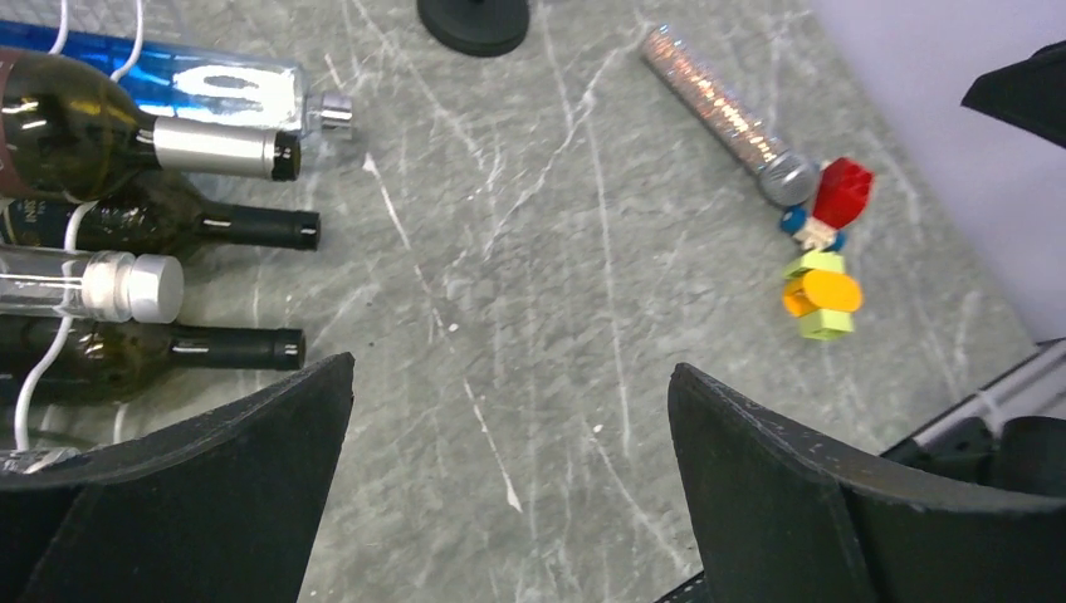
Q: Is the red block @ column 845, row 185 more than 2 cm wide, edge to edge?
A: Yes.
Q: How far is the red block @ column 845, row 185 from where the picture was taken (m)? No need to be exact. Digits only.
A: 0.52
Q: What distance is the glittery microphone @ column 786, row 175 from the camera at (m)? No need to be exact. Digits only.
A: 0.53
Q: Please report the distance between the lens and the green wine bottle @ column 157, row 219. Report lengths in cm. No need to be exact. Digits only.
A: 35
